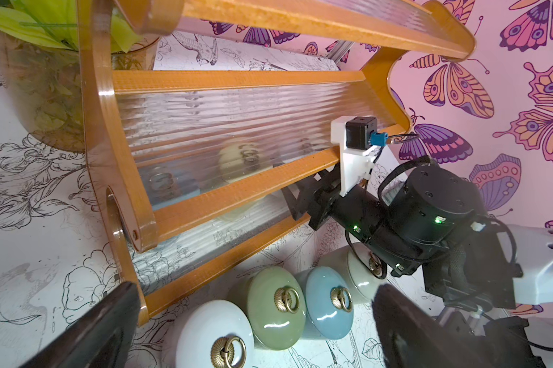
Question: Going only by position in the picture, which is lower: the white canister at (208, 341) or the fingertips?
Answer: The white canister at (208, 341).

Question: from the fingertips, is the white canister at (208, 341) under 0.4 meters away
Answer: Yes.

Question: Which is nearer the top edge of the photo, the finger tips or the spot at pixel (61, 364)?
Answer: The finger tips.

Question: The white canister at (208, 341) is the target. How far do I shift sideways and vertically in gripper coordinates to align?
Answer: Left by 0.044 meters, then down by 0.145 meters.

